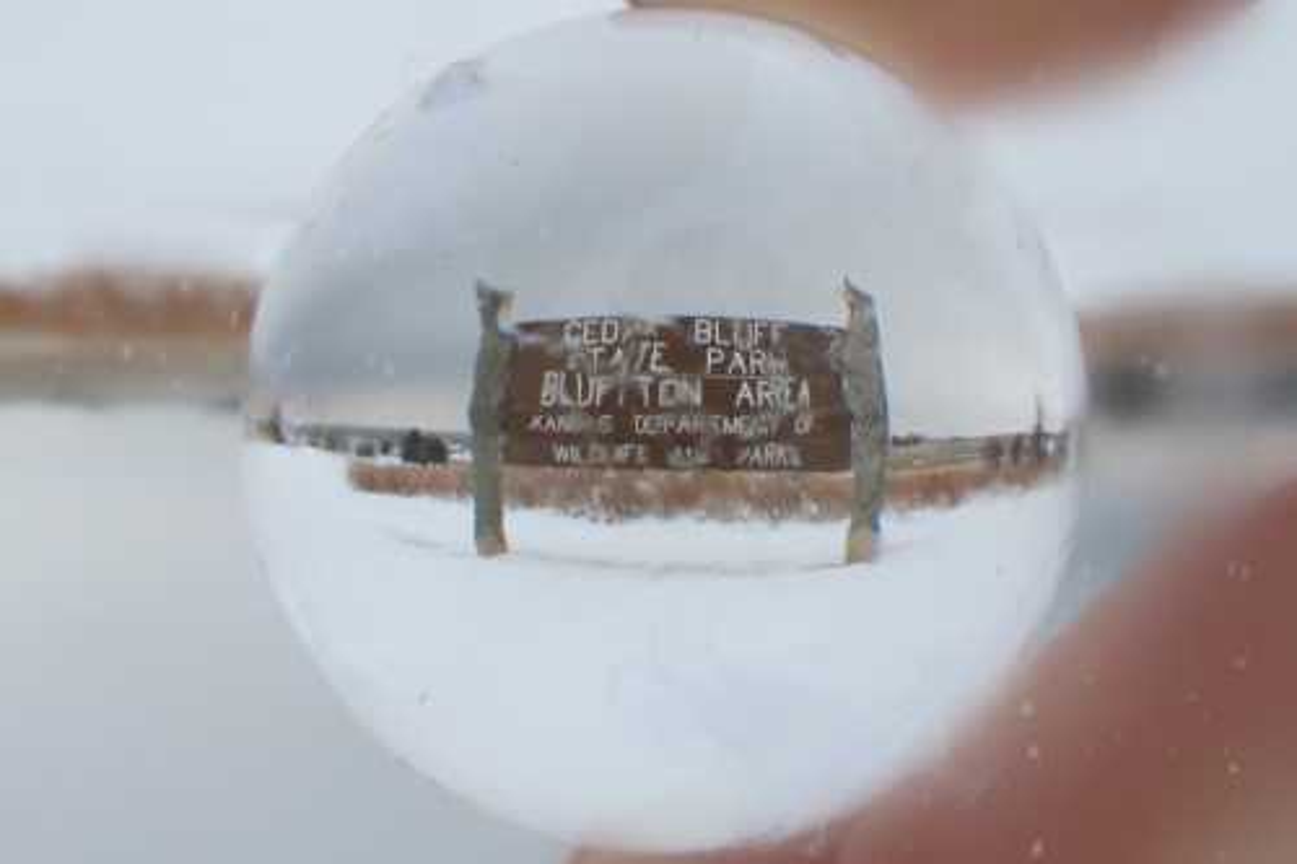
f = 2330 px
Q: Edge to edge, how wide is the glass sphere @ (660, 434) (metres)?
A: 0.060 m
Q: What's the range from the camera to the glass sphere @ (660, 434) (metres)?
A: Approximately 0.159 m.
